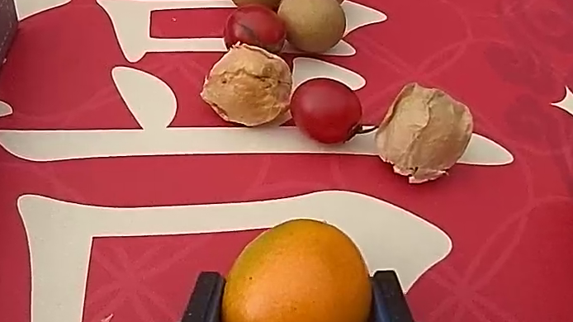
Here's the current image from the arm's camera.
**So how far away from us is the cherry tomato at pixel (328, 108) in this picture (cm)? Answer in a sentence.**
The z-distance from the camera to the cherry tomato at pixel (328, 108) is 15.9cm.

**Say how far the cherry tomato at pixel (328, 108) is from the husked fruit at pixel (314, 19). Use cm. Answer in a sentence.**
Measured point to point, the cherry tomato at pixel (328, 108) and the husked fruit at pixel (314, 19) are 4.7cm apart.

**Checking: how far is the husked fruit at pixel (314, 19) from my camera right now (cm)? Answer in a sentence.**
The camera sees the husked fruit at pixel (314, 19) at a depth of 18.8cm.

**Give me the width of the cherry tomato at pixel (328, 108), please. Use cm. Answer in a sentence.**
The cherry tomato at pixel (328, 108) measures 2.3cm across.

